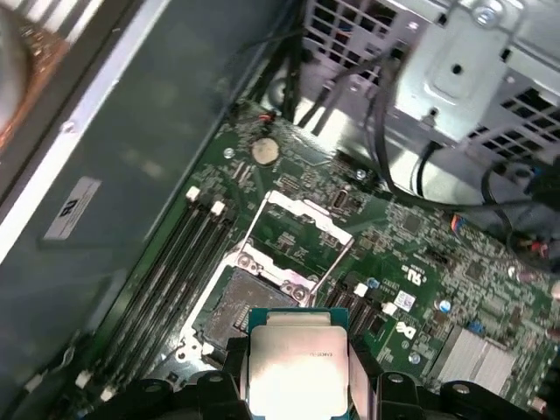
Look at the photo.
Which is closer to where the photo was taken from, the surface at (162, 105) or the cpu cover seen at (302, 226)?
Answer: The surface at (162, 105).
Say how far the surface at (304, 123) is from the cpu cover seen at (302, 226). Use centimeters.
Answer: About 8.3 centimetres.
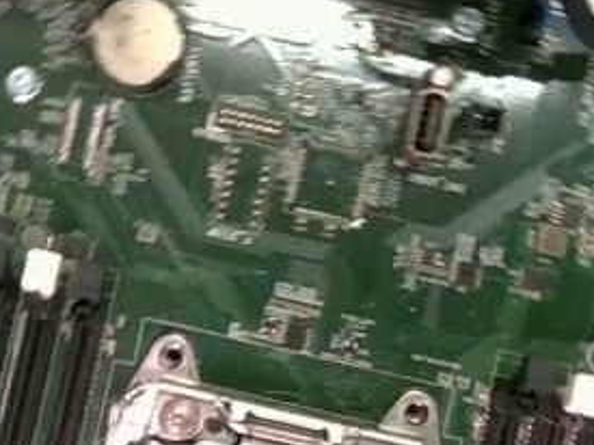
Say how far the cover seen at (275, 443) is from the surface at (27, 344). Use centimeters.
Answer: About 5.8 centimetres.
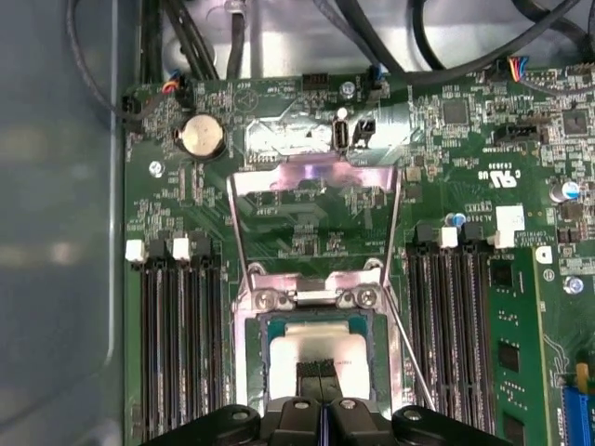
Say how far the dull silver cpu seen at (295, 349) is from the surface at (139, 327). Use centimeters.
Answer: About 7.3 centimetres.
